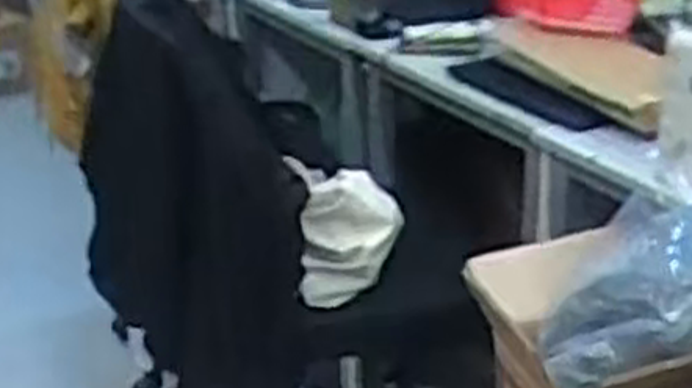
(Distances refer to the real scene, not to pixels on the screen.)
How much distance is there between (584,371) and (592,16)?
0.863 m

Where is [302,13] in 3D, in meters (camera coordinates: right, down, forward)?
(-0.085, -0.370, 2.527)

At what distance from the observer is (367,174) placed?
2.028 meters

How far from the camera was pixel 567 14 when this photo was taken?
2.118 m

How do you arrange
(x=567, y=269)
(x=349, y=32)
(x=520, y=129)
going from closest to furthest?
(x=567, y=269) < (x=520, y=129) < (x=349, y=32)

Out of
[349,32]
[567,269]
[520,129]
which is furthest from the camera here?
[349,32]

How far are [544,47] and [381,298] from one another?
0.504 meters

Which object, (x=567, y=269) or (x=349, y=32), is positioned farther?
(x=349, y=32)

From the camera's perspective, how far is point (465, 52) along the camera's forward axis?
2.196m

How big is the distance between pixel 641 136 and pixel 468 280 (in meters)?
0.450

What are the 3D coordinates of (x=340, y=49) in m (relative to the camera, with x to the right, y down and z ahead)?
(-0.008, -0.286, 2.432)

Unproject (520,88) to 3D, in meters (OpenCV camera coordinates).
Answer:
(0.287, -0.174, 1.973)

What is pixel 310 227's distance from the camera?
1.927m

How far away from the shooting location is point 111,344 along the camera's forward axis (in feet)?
8.019

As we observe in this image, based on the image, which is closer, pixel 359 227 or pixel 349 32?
pixel 359 227

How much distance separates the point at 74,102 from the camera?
2193 millimetres

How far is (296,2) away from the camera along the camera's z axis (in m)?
2.560

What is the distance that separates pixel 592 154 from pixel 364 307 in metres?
0.452

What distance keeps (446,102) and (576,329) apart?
0.731 meters

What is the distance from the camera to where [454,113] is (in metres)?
2.137

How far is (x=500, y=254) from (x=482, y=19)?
73.9cm

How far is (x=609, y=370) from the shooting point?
1408 mm
